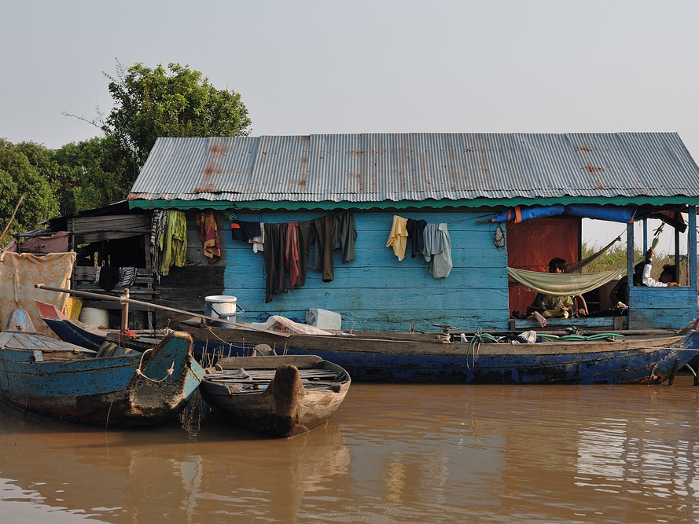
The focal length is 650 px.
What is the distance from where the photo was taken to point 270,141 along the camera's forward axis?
40.4 feet

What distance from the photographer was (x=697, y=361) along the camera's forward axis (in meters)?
10.5

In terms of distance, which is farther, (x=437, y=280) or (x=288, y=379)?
(x=437, y=280)

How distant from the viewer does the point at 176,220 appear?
33.9 feet

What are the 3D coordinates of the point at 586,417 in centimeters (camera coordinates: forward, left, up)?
(736, -267, -175)

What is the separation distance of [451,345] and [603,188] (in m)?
3.84

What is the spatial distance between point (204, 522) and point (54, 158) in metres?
23.1

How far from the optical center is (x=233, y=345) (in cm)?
892

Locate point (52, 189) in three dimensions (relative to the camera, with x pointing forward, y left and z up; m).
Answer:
(20.91, 9.66, 2.35)

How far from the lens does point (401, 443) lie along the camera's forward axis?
20.4 feet

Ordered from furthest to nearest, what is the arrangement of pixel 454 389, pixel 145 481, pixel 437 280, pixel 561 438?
pixel 437 280, pixel 454 389, pixel 561 438, pixel 145 481

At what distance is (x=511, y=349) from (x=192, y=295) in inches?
200

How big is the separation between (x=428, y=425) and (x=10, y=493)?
4.00 meters

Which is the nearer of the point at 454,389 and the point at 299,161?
the point at 454,389

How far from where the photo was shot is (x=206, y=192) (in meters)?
10.4

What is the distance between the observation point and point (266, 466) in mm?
5477

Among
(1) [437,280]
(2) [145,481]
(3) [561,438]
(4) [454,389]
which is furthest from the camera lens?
(1) [437,280]

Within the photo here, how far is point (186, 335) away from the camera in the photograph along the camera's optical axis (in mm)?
6072

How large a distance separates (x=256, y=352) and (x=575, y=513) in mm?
5079

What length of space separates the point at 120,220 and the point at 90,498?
658 centimetres

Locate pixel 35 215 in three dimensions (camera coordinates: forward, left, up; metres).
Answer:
(19.74, 9.63, 1.42)

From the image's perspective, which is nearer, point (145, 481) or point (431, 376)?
point (145, 481)

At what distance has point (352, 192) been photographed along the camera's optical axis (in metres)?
10.5
